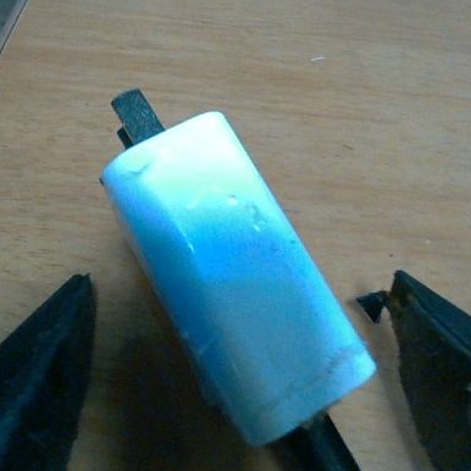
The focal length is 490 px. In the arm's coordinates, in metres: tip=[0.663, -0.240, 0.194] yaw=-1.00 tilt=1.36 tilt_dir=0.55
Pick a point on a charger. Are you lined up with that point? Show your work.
Charger: pixel (225, 265)
Where the gripper would land if lowered vertically: (235, 285)
Offset right in the picture ≈ -0.006 m
Offset up in the picture ≈ -0.010 m (measured in the arm's xy plane; from this camera angle, the point appears above the landing spot)
Picture right, in the arm's axes = (cos(yaw), sin(yaw)) = (cos(-1.00), sin(-1.00)) = (0.540, -0.841)
Picture up, in the arm's axes = (-sin(yaw), cos(yaw)) = (0.841, 0.540)
Move = offset right · picture right + offset up · picture up = -0.006 · (0.540, -0.841) + (-0.010) · (0.841, 0.540) = (-0.012, 0.000) m
New position = tip + move = (0.663, -0.240) + (-0.012, 0.000) = (0.651, -0.240) m
Distance to move = √((-0.012)² + 0.000²) = 0.012 m
Lined up (within 0.02 m)? 0.012 < 0.02, so yes
